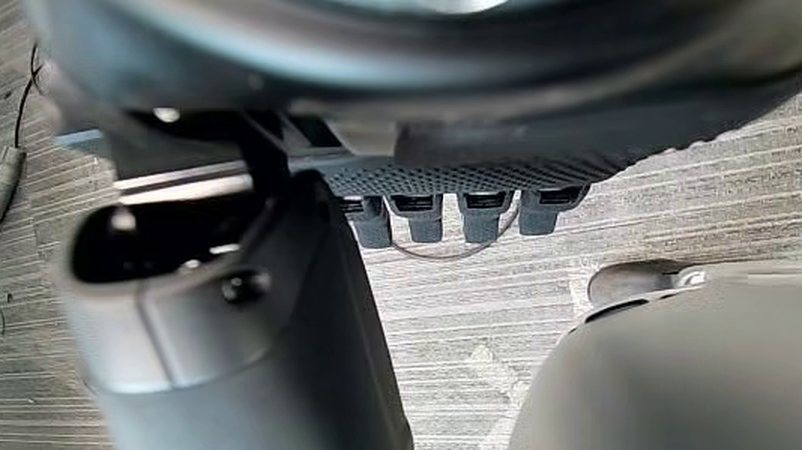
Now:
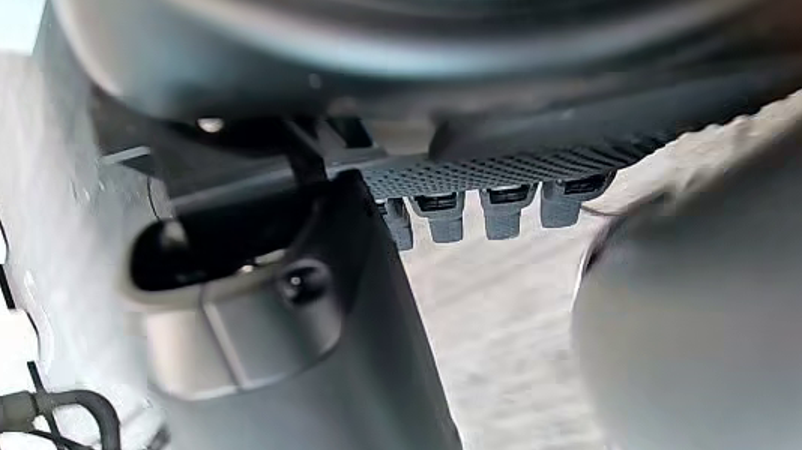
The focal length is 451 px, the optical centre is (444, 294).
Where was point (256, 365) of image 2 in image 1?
moved
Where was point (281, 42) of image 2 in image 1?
moved
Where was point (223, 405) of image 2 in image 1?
on the gripper
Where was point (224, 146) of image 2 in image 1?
on the gripper
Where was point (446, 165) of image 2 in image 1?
on the gripper
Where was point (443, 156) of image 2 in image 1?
on the gripper
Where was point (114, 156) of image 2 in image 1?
on the gripper
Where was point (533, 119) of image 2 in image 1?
on the gripper
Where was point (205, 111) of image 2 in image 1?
on the gripper
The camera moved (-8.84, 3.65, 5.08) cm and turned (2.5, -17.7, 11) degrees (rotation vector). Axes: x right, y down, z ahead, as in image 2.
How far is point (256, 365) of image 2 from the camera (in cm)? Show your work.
Same point in image 1: it moved, so can't triangulate
Depth ~ 4.7 cm
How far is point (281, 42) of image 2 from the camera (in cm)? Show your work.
Same point in image 1: it moved, so can't triangulate
Depth ~ 4.7 cm
